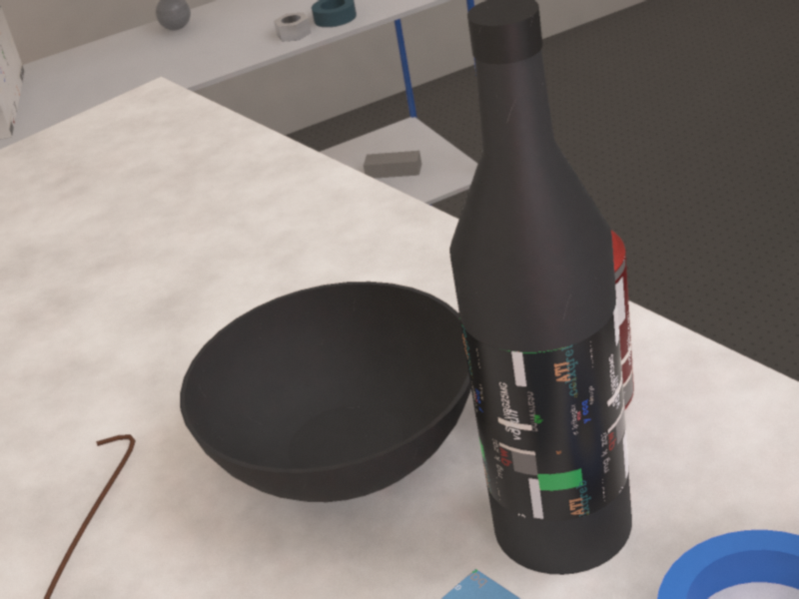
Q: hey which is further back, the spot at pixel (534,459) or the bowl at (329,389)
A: Of the spot at pixel (534,459) and the bowl at (329,389), the more distant from the viewpoint is the bowl at (329,389).
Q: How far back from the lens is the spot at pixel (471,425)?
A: From where the picture was taken, the spot at pixel (471,425) is about 0.76 m away.
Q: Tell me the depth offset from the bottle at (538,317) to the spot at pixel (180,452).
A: From the viewpoint, the spot at pixel (180,452) is farther than the bottle at (538,317) by approximately 0.23 m.
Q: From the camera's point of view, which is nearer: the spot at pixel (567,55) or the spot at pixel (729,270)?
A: Comparing the spot at pixel (567,55) and the spot at pixel (729,270), the smaller distance from the camera belongs to the spot at pixel (729,270).
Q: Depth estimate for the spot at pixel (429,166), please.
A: Seen from the camera, the spot at pixel (429,166) lies at a depth of 1.77 m.
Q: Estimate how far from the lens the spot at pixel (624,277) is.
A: The range from the camera to the spot at pixel (624,277) is 0.71 m.
